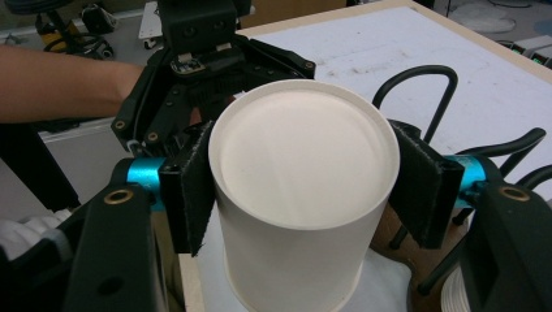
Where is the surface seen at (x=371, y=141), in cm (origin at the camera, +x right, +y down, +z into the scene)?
(3.0, -0.5, 8.9)

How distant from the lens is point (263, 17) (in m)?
1.860

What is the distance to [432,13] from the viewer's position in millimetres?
574

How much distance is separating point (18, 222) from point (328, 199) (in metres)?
0.397

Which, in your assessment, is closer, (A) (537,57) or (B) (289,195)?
(B) (289,195)

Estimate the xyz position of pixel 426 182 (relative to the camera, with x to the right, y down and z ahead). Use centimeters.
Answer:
(4.2, 0.8, 7.8)

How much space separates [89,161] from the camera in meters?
1.115

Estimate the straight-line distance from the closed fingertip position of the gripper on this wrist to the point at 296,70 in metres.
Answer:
0.097

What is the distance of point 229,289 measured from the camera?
229 millimetres

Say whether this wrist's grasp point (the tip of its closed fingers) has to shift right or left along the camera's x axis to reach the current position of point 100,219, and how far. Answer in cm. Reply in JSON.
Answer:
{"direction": "left", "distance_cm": 4.5}

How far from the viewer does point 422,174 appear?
0.080 m

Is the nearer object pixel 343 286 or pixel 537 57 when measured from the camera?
pixel 343 286

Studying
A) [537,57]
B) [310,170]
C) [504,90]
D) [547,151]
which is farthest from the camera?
[537,57]

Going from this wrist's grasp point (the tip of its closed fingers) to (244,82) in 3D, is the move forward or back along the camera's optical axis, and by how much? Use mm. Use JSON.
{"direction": "forward", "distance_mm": 75}

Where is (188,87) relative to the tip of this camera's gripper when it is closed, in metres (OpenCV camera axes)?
(-0.063, -0.049, 0.063)

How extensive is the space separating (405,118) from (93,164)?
1156 mm

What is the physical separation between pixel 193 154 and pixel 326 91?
0.050 meters

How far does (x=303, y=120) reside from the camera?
93 millimetres

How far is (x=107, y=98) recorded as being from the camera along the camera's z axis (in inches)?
10.55

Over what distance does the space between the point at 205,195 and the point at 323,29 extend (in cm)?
53.4

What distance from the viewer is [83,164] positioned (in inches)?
43.53

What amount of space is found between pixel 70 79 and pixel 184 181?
26.9 cm

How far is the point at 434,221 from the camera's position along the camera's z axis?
7.8cm

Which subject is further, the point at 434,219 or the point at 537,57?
the point at 537,57

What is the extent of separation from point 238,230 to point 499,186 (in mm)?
69

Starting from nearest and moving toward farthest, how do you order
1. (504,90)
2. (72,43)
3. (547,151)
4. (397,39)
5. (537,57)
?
(547,151) < (504,90) < (397,39) < (537,57) < (72,43)

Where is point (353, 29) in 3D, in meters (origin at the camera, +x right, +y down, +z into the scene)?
(0.148, -0.241, 0.537)
